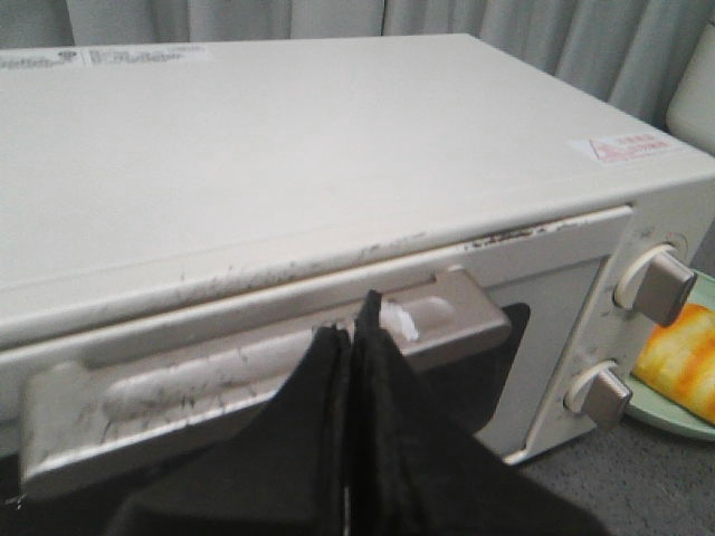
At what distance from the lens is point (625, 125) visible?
282mm

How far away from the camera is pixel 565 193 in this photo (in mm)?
216

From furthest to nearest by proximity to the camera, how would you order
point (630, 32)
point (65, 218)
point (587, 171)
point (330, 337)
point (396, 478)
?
point (630, 32), point (587, 171), point (65, 218), point (330, 337), point (396, 478)

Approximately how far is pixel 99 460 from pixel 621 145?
0.807 ft

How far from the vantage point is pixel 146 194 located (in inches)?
7.24

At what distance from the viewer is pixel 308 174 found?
20.7 cm

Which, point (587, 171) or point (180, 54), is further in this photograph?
point (180, 54)

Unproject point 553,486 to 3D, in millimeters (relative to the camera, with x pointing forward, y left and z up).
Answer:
(342, -121, -150)

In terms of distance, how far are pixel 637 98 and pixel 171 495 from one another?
0.861 m

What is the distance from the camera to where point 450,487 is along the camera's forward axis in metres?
0.062

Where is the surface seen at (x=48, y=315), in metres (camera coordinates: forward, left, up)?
(0.136, 0.076, -0.018)

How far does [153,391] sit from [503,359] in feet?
0.543

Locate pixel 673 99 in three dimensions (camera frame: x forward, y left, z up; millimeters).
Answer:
(792, -451, 205)

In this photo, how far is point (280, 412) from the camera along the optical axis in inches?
3.22

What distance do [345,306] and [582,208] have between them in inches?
4.23

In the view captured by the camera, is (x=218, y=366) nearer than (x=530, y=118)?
Yes

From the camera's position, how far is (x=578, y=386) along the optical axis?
0.291 m

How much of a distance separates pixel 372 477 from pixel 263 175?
0.468ft

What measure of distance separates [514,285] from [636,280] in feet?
0.229

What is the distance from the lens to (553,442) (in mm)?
327

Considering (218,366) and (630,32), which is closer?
(218,366)

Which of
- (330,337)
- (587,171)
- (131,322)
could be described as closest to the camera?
(330,337)

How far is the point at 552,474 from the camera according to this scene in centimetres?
34.9
